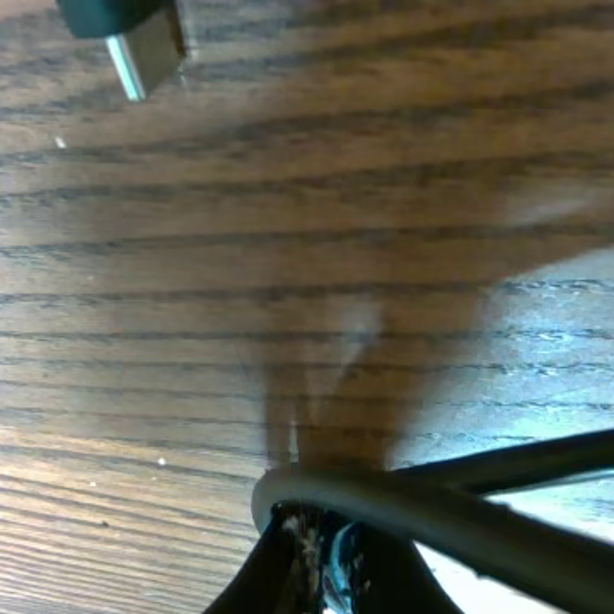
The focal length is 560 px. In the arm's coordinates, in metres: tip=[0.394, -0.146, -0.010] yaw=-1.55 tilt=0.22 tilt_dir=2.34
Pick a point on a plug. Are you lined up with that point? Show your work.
Plug: pixel (139, 28)
Spot straight below the gripper: (339, 496)
Offset right in the picture ≈ -0.017 m
Offset up in the picture ≈ 0.074 m
Picture right, in the arm's axes = (cos(yaw), sin(yaw)) = (cos(-1.55), sin(-1.55)) = (0.021, -1.000)
Picture up, in the arm's axes = (-sin(yaw), cos(yaw)) = (1.000, 0.021)
Move = offset right · picture right + offset up · picture up = -0.017 · (0.021, -1.000) + 0.074 · (1.000, 0.021) = (0.074, 0.019) m
New position = tip + move = (0.394, -0.146) + (0.074, 0.019) = (0.468, -0.127) m
Distance to move = √(0.074² + 0.019²) = 0.076 m
Lined up (within 0.02 m)? 0.076 ≥ 0.02, so no
